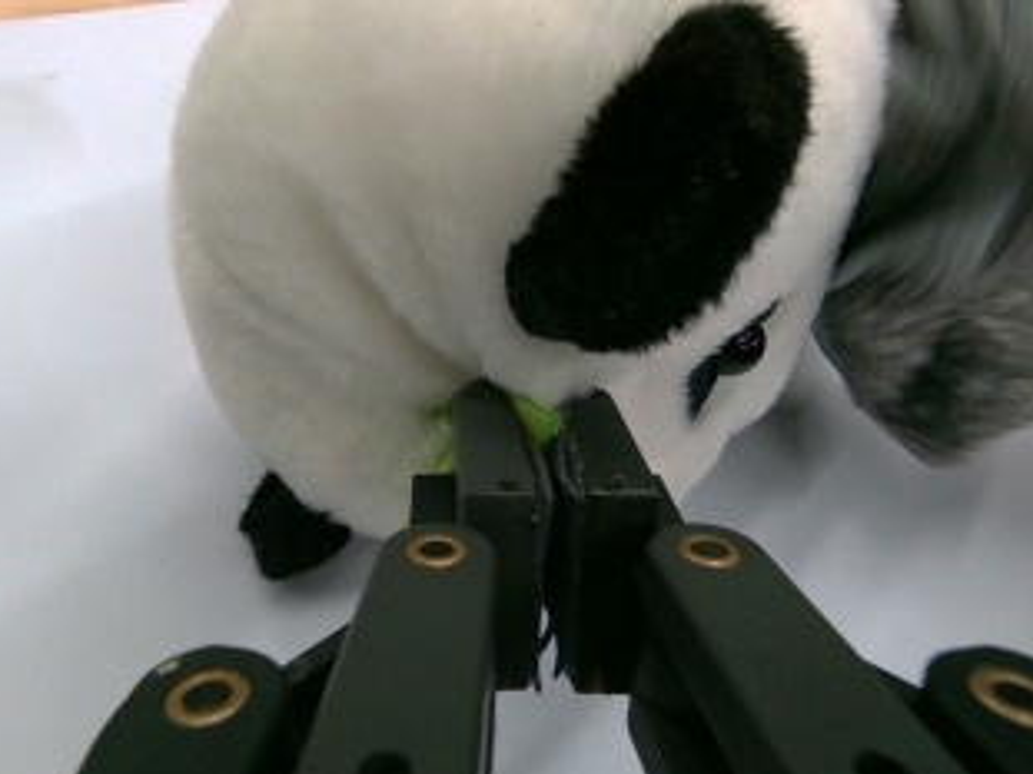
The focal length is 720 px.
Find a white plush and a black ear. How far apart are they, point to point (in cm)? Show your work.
White plush: pixel (383, 114), depth: about 10.2 cm
Black ear: pixel (297, 536), depth: about 15.7 cm
Difference across the image: about 7.5 cm
Depth difference = 15.7 - 10.2 = 5.5 cm
Total distance = sqrt(difference across the image^2 + depth difference^2) = sqrt(7.5^2 + 5.5^2) = 9.3 cm
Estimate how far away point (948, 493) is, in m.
0.23
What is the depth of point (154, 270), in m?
0.20
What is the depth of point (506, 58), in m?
0.10
